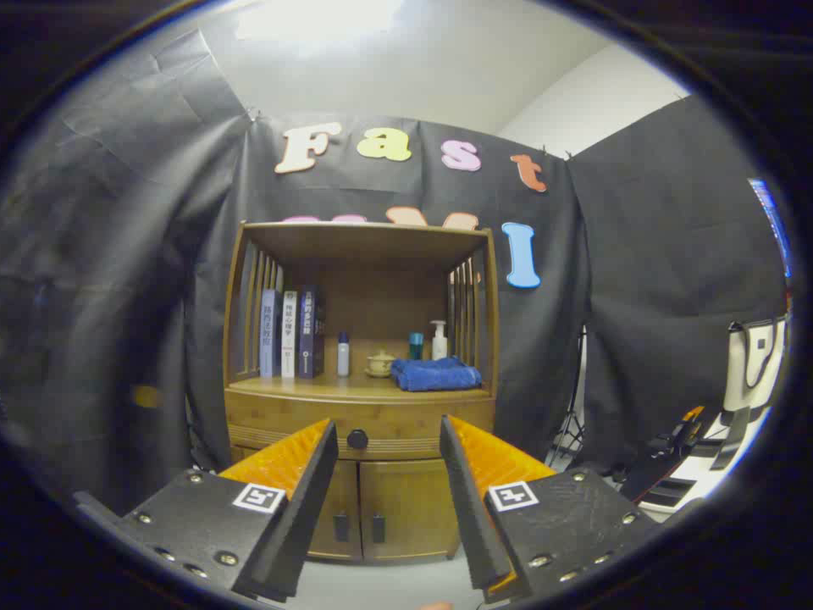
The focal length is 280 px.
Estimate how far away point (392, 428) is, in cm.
48.1
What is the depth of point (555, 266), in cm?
101.9
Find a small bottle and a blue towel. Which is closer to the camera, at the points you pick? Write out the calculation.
Small bottle: pixel (343, 337), depth: about 76.9 cm
Blue towel: pixel (423, 375), depth: about 56.0 cm
Compare the depths: 56.0 < 76.9
Closer to the camera: blue towel
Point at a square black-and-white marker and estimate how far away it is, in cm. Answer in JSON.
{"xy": [261, 498], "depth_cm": 5.8}
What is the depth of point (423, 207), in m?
0.967
